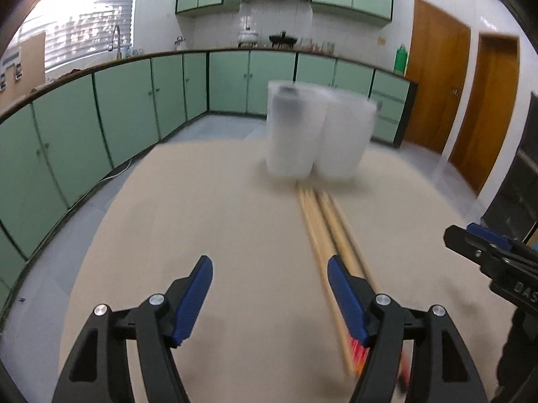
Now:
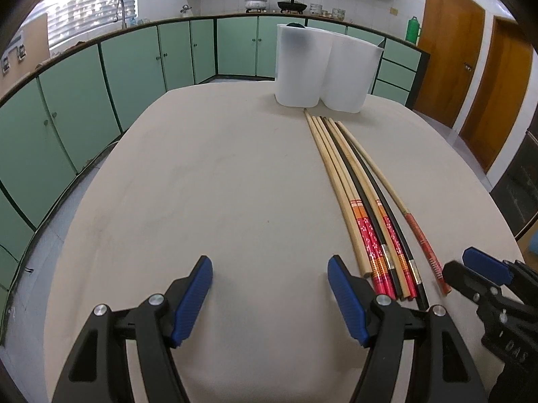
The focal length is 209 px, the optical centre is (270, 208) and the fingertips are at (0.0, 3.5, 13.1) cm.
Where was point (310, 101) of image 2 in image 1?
[303, 171]
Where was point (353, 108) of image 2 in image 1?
[347, 175]
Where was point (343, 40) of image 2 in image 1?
[338, 105]
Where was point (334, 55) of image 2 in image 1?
[329, 121]
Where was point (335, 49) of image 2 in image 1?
[329, 116]
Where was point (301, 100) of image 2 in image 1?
[293, 171]
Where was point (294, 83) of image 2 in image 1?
[286, 153]
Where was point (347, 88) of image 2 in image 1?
[341, 155]
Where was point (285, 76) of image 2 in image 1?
[277, 145]
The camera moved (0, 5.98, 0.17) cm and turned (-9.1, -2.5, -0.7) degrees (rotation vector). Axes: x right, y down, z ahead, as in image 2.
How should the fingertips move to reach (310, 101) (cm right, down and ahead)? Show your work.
Same point in image 1: (303, 171)
Lens distortion: too large to triangulate
Estimated depth ~ 26.7 cm
Right of the camera ~ 5.8 cm
Down from the camera ~ -15.3 cm
Offset = (right, down, depth) - fingertips = (5.8, -15.3, 26.7) - (0.0, 3.5, 13.1) = (5.8, -18.8, 13.6) cm
Is that point where the fingertips would close? no
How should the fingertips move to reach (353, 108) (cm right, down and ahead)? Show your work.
Same point in image 1: (347, 175)
Lens distortion: too large to triangulate
Estimated depth ~ 27.5 cm
Right of the camera ~ 12.7 cm
Down from the camera ~ -15.3 cm
Offset = (right, down, depth) - fingertips = (12.7, -15.3, 27.5) - (0.0, 3.5, 13.1) = (12.7, -18.8, 14.4) cm
Is that point where the fingertips would close? no
